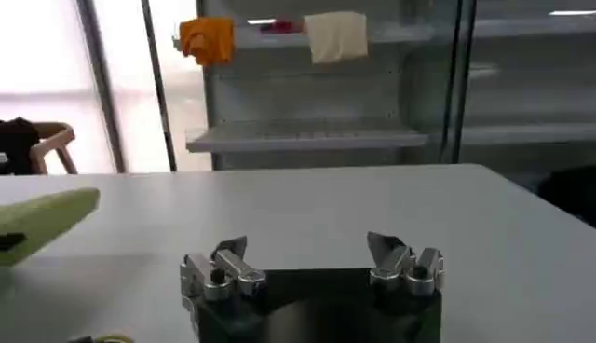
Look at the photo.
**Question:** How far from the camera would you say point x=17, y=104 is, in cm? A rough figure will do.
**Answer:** 179

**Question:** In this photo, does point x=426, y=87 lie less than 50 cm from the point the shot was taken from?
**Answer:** no

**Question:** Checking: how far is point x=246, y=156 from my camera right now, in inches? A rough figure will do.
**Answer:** 60

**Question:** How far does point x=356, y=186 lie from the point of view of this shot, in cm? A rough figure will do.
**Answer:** 51

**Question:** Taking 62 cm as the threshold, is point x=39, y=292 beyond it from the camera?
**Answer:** no

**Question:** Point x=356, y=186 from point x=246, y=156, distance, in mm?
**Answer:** 1072

